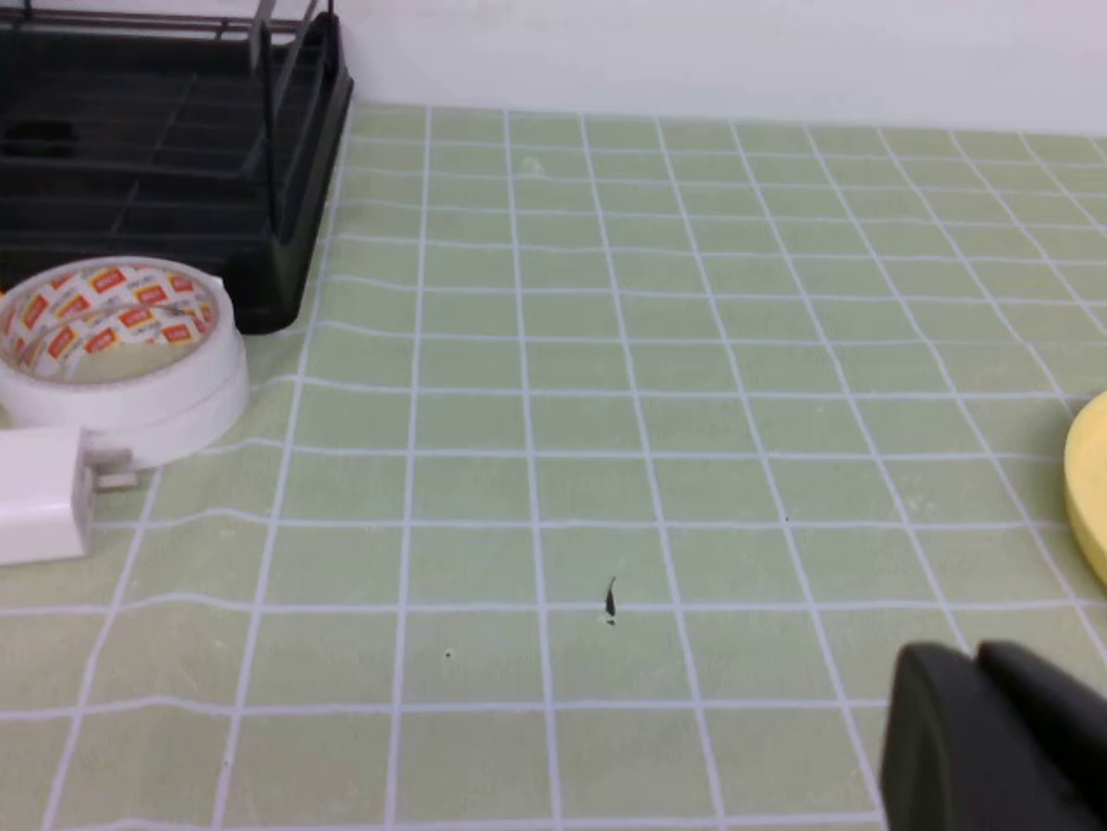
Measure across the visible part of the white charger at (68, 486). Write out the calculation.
True size ≈ 4.3 cm
Opposite edges: (68, 428), (68, 558)
Apparent size = 558 - 428 = 130 px
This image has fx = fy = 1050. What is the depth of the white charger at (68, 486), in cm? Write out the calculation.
Distance = focal length * true size / apparent size = 1050 * 4.3 / 130 = 34.7 cm
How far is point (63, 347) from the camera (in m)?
0.428
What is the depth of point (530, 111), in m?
0.633
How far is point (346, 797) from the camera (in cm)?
30.1
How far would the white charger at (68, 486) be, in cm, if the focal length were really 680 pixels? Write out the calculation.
Distance = focal length * true size / apparent size = 680 * 4.3 / 130 = 22.5 cm
